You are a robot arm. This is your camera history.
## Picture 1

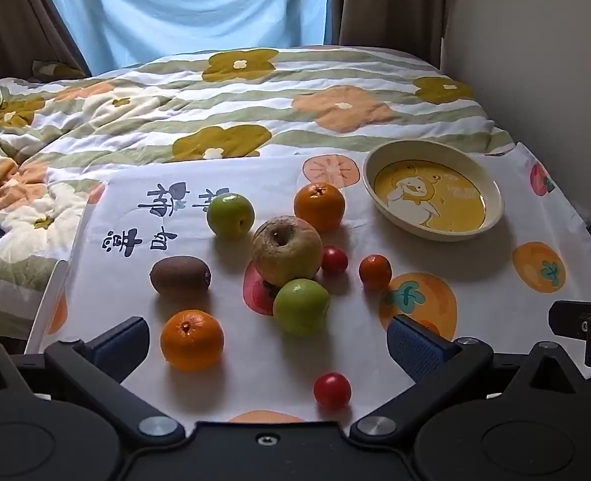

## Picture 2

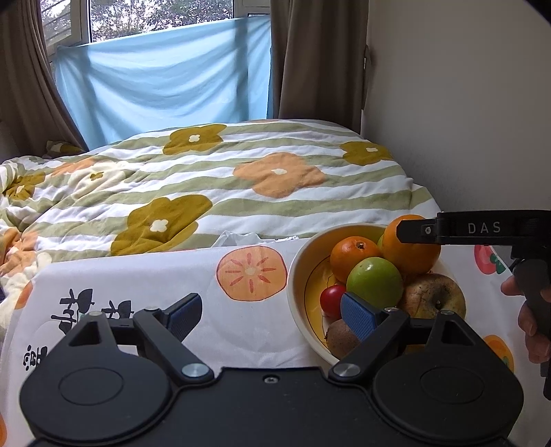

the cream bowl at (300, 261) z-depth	27.1 cm
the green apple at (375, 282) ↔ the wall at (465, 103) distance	87.6 cm
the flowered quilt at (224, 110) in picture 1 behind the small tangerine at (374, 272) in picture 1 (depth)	65.2 cm
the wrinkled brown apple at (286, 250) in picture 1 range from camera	35.4 cm
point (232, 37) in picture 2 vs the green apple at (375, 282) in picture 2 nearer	the green apple at (375, 282) in picture 2
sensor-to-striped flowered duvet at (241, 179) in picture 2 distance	78.5 cm
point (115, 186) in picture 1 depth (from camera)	50.8 cm
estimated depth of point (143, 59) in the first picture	152.4 cm
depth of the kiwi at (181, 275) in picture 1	36.1 cm
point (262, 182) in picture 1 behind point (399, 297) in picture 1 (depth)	12.7 cm
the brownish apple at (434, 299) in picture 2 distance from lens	18.9 cm
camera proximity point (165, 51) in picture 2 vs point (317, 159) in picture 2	point (317, 159) in picture 2
